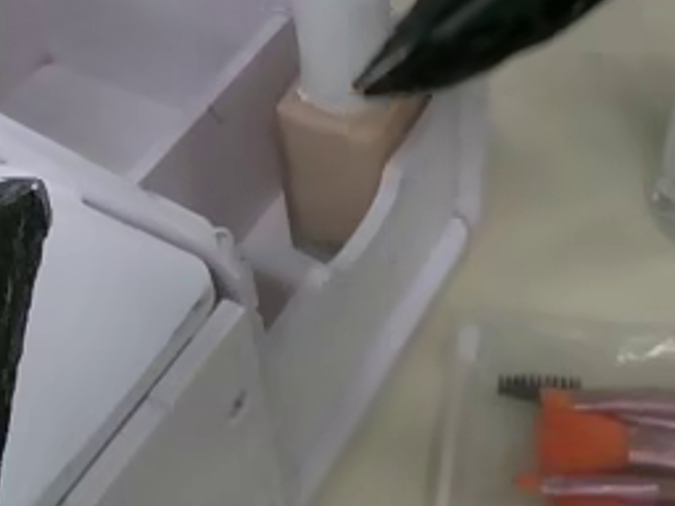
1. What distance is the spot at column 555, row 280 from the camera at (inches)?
13.1 in.
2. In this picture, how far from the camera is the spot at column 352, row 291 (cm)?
27.5 cm.
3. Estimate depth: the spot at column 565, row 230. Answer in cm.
34.6 cm.
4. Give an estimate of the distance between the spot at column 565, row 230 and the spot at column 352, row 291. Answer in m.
0.102 m.
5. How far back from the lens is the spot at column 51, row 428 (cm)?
17.4 cm.
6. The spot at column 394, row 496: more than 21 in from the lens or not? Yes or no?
No.
